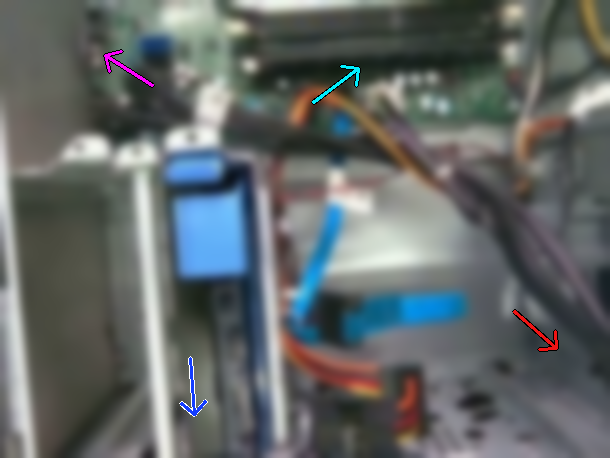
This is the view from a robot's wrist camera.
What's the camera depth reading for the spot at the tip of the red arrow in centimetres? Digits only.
31.5
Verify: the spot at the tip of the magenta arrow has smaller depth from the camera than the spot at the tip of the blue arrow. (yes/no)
no
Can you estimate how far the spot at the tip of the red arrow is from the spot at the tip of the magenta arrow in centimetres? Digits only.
29.8
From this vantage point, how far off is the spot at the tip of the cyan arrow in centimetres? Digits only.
31.2
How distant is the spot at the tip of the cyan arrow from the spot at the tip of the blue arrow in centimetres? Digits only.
20.3
